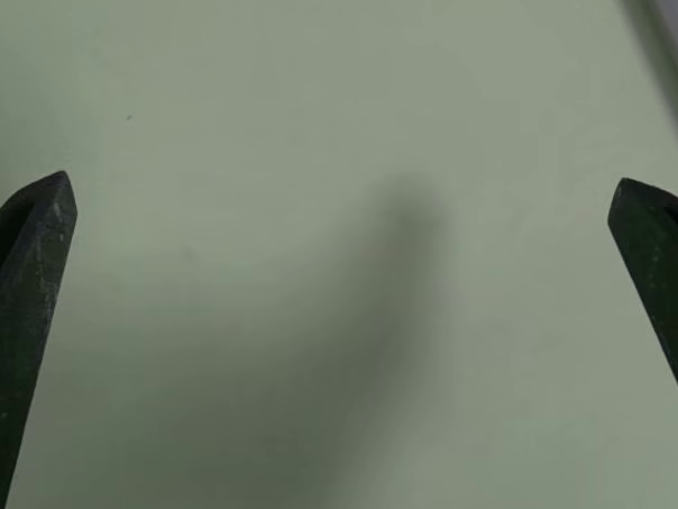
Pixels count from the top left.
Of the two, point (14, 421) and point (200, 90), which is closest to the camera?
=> Point (14, 421) is nearer.
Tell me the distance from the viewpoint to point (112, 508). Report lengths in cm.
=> About 16.7 centimeters.
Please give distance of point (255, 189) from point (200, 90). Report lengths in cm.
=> Around 2.9 centimeters, point to point.
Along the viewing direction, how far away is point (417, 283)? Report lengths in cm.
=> Looks like 17.9 centimeters.
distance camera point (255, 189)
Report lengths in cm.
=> Around 17.9 centimeters.
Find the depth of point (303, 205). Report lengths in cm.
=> The camera is 17.9 centimeters from point (303, 205).
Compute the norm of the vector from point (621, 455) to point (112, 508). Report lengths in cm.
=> Somewhere around 12.0 centimeters.
